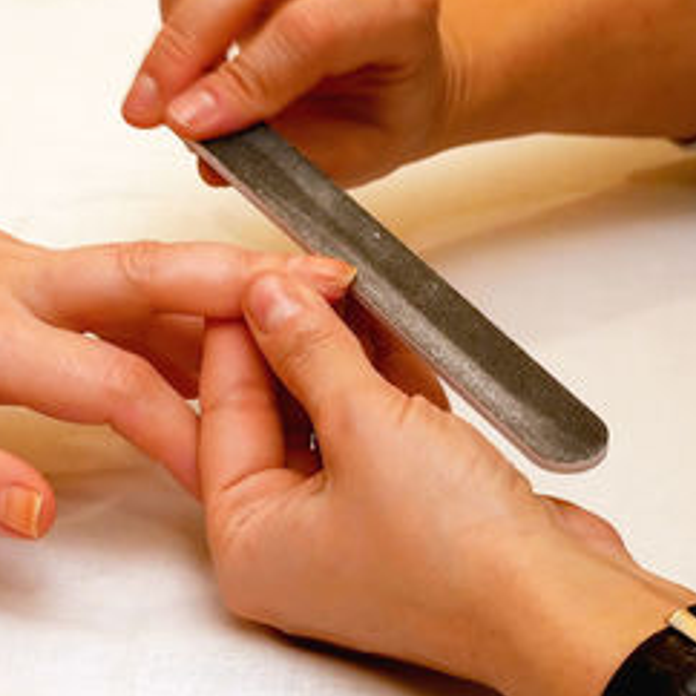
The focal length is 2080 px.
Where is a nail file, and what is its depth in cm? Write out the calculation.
Pixel: (415, 300)
Edge pixels: (225, 136), (599, 461)
Apparent span = sqrt((599 - 225)^2 + (461 - 136)^2) = 495 px
Actual span: about 12.5 cm
Distance from the camera = focal length * actual span / apparent span = 2080 * 12.5 / 495 = 52.5 cm
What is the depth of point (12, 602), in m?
0.53
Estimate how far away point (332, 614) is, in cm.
50.2
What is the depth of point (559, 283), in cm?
64.8
